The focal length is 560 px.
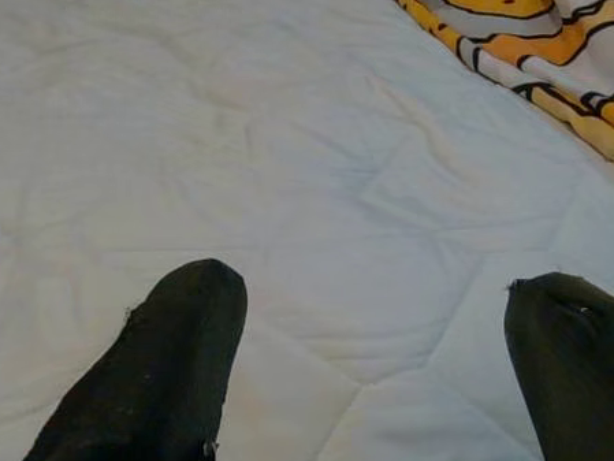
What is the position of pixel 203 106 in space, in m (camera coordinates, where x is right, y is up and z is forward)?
(-0.082, 0.099, 0.458)

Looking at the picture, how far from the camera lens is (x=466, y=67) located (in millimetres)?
477

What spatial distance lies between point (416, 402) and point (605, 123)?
0.240 m

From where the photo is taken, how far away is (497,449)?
270 millimetres

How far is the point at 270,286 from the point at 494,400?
0.438ft

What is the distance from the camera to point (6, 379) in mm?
285

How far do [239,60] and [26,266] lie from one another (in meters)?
0.263

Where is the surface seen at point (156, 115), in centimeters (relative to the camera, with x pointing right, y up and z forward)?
(-11.8, 9.0, 45.2)

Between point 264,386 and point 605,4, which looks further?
point 605,4

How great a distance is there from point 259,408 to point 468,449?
0.343 feet

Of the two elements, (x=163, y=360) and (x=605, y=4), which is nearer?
(x=163, y=360)

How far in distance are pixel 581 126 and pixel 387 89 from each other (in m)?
0.150

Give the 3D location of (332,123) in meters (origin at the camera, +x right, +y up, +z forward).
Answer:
(0.020, 0.080, 0.428)

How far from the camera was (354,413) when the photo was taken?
0.888 feet

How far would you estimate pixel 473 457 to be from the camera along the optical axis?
268 millimetres

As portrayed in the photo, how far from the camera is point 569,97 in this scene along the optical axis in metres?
0.403

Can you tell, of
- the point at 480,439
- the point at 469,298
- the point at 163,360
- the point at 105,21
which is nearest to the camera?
the point at 163,360

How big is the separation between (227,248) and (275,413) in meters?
0.109

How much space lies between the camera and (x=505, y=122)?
16.27 inches

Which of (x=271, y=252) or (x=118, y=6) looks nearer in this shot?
(x=271, y=252)

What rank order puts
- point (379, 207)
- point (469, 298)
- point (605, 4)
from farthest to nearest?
point (605, 4) → point (379, 207) → point (469, 298)

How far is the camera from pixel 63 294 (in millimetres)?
322

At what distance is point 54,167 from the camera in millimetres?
410
